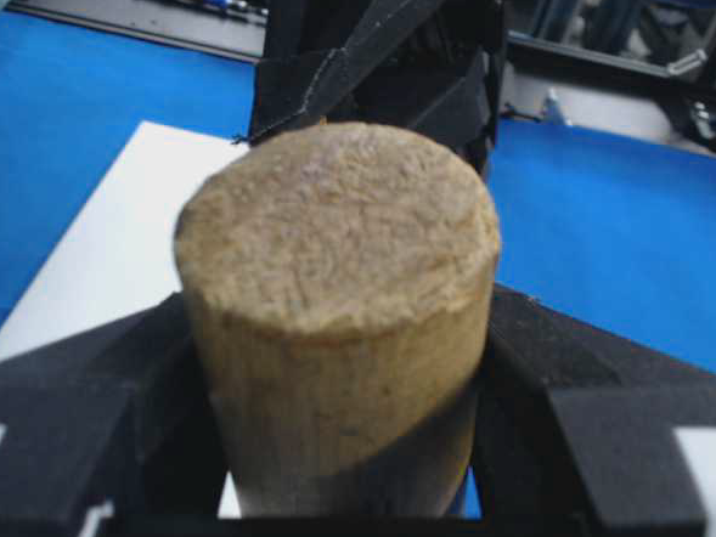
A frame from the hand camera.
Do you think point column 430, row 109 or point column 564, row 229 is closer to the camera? Point column 430, row 109
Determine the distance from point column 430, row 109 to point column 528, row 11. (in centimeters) Around 220.6 centimeters
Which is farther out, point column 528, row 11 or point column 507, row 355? Point column 528, row 11
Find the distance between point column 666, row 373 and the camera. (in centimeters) Around 9.7 centimeters
